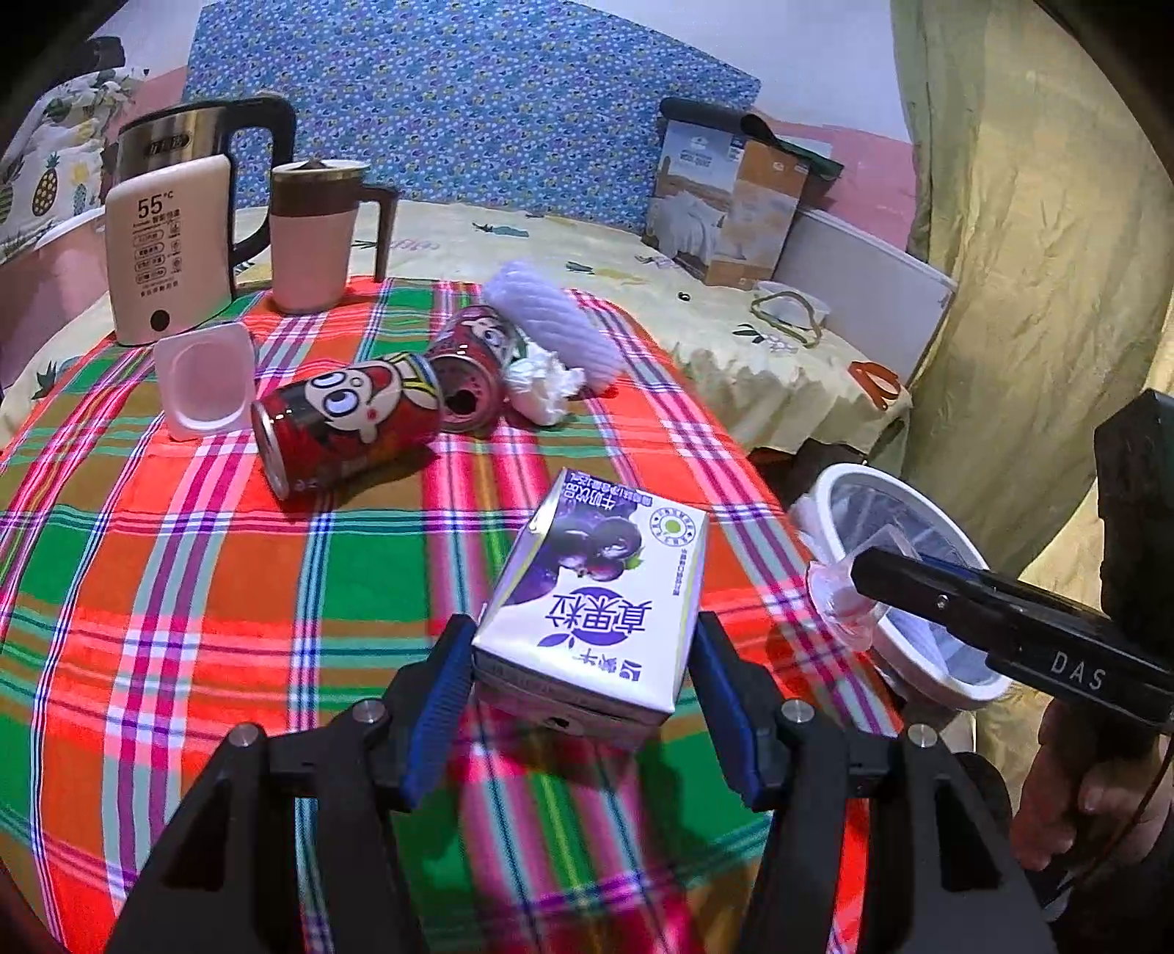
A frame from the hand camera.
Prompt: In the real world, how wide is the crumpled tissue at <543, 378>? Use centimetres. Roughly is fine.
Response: ~4 centimeters

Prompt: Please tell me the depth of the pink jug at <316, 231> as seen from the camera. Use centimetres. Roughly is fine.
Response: ~27 centimeters

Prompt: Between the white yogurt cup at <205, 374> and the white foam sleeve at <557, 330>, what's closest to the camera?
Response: the white yogurt cup

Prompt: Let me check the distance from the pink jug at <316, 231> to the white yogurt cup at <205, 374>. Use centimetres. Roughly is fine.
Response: ~18 centimeters

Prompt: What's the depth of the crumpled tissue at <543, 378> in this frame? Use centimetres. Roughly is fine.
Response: ~24 centimeters

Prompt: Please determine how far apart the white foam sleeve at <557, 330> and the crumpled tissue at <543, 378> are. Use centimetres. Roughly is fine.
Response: ~4 centimeters

